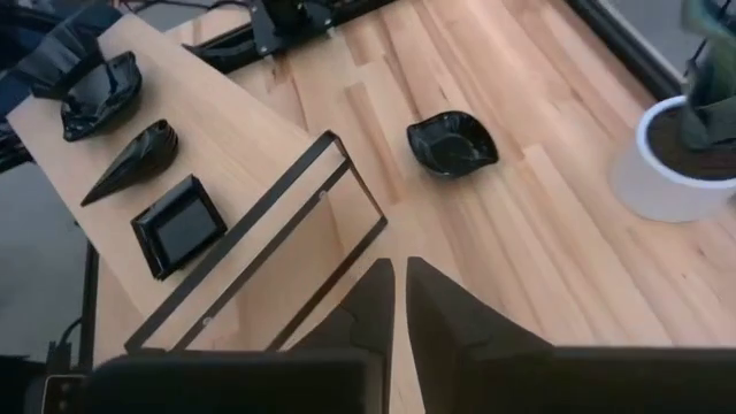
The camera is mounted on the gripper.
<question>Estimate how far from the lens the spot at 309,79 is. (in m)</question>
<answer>0.556 meters</answer>
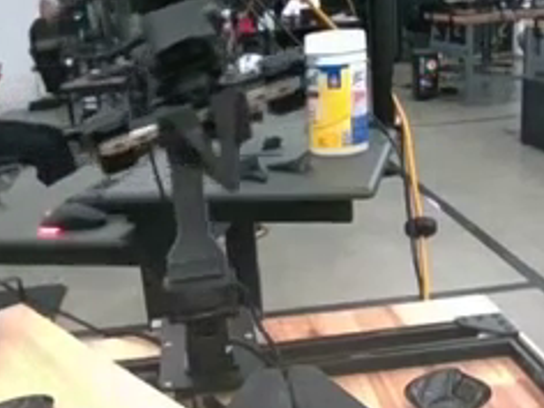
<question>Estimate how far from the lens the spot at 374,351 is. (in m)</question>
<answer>0.926 meters</answer>
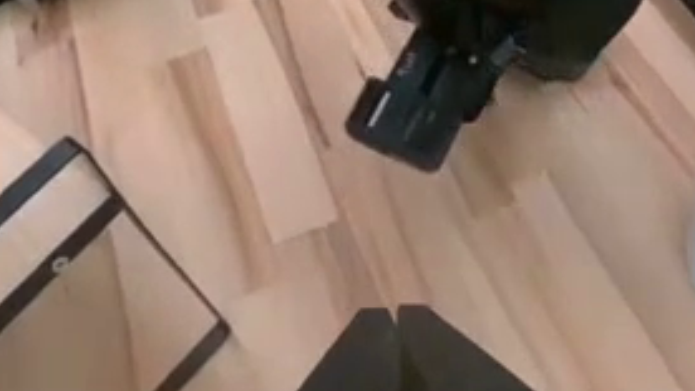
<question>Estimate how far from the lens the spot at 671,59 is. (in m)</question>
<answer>0.499 meters</answer>
